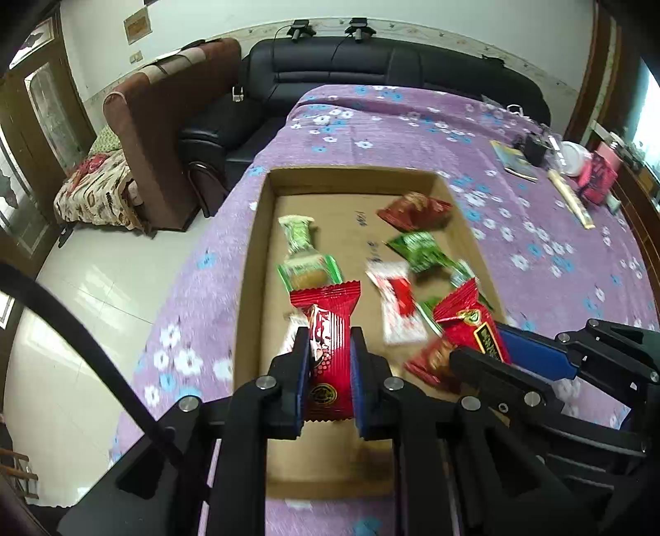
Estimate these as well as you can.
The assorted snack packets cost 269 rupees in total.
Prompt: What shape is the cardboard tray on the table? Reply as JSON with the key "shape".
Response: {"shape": "rectangular"}

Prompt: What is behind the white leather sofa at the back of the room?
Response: The sofa is black; a wall is behind it

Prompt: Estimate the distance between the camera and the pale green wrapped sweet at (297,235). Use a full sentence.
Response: In this image, the depth of the pale green wrapped sweet at (297,235) is roughly 22.7 cm.

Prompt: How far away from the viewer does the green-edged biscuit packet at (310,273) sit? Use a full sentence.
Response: The camera is separated from the green-edged biscuit packet at (310,273) by 20.9 cm.

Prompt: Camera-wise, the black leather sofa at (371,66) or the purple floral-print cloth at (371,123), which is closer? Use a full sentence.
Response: Of the black leather sofa at (371,66) and the purple floral-print cloth at (371,123), the lower depth value goes to the purple floral-print cloth.

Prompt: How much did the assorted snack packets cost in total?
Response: 269 rupees

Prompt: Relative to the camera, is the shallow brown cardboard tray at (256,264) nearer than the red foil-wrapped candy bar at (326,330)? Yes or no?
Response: no

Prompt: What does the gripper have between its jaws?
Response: a red wrapped snack packet

